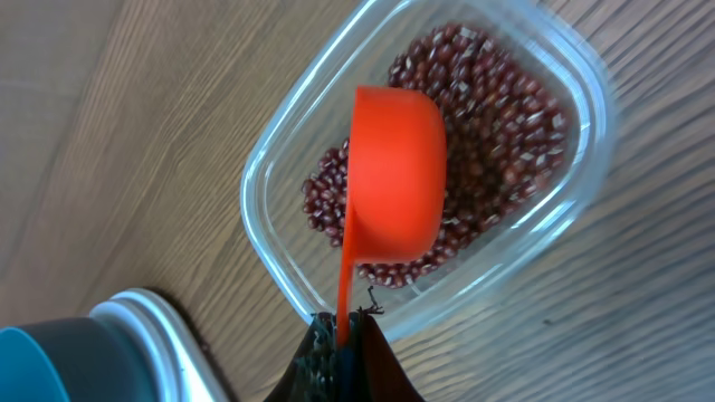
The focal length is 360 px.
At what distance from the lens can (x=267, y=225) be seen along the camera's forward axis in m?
0.189

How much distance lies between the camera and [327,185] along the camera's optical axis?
0.690ft

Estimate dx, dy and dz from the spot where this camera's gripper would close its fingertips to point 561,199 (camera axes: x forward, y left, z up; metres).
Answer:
(0.029, -0.071, 0.035)

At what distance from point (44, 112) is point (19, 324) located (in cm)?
35.2

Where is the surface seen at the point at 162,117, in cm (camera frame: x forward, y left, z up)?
(33.3, 17.8, 7.6)

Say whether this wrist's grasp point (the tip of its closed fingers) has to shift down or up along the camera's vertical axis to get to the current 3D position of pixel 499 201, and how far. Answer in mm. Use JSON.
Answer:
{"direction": "up", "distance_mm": 34}

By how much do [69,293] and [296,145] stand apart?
17.19 inches

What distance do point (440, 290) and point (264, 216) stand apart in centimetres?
9.6

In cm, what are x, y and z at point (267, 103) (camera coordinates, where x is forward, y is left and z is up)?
(27.2, 6.5, 7.2)

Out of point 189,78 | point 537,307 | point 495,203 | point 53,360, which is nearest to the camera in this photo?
point 495,203

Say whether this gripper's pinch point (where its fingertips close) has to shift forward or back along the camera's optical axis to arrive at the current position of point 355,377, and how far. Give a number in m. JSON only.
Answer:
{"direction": "back", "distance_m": 0.027}

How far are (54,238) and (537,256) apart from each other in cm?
55.2

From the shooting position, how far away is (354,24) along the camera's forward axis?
14.9 centimetres

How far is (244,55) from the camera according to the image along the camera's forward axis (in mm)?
279

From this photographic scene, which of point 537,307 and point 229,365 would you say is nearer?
point 537,307

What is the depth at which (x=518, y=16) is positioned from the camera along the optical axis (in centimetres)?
12.3

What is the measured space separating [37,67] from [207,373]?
0.343 meters

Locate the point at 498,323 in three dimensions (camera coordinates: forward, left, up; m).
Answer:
(0.204, -0.081, -0.070)

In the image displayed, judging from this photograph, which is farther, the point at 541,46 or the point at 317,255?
the point at 317,255

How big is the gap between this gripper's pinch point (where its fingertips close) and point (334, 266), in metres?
0.159

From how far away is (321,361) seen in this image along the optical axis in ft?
0.218

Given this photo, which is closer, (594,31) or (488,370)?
(594,31)

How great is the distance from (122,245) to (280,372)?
0.755 ft

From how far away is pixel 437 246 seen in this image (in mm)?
188

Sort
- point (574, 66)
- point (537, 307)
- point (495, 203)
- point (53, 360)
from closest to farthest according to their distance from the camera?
1. point (574, 66)
2. point (495, 203)
3. point (537, 307)
4. point (53, 360)

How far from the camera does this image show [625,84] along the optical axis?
167mm

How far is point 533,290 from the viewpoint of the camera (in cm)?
19.4
